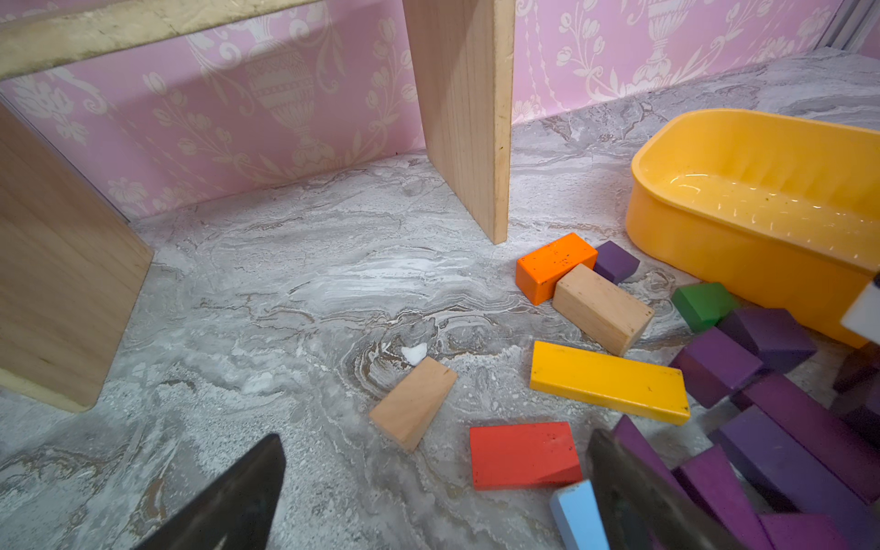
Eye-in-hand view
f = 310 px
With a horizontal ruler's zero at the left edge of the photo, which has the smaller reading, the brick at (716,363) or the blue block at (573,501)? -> the blue block
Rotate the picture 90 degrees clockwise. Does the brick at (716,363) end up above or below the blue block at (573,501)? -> below
